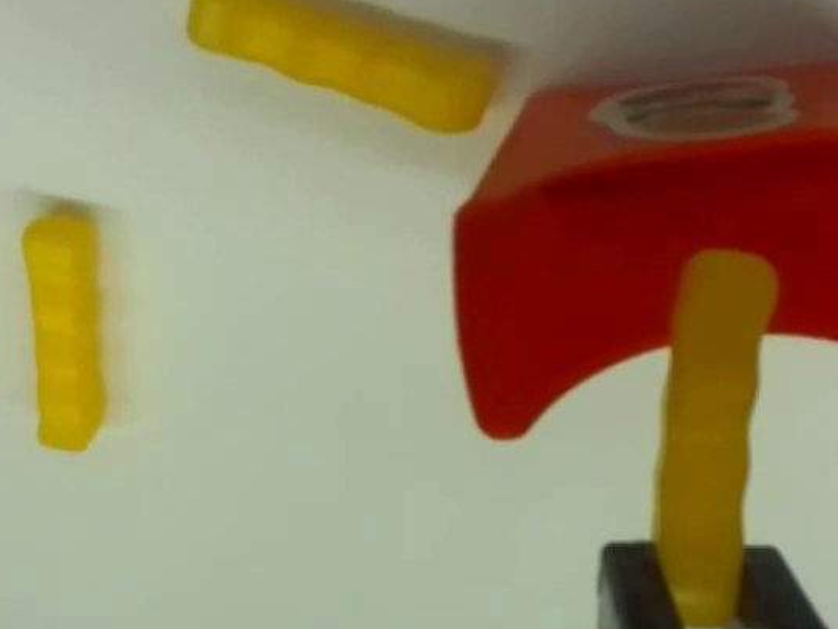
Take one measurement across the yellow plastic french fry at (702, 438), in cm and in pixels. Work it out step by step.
Physical size ~ 1.2 cm
Opposite edges: (662, 433), (748, 444)
Size in pixels = sqrt((748 - 662)**2 + (444 - 433)**2) = 87 px
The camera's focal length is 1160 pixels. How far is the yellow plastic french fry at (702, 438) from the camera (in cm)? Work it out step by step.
Depth = focal length * physical size / size in pixels = 1160 * 1.2 / 87 = 16.0 cm
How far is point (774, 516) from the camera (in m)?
0.26
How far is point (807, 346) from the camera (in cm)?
23.8
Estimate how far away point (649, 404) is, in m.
0.25
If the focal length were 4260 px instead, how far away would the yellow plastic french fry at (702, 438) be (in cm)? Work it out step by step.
Depth = focal length * physical size / size in pixels = 4260 * 1.2 / 87 = 58.8 cm
